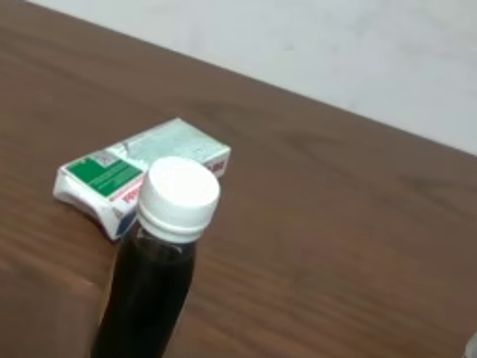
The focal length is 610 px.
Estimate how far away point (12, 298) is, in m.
0.309
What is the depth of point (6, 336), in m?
0.288
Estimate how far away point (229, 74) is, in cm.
61.2
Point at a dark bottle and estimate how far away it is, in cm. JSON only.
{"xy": [180, 193], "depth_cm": 23.0}
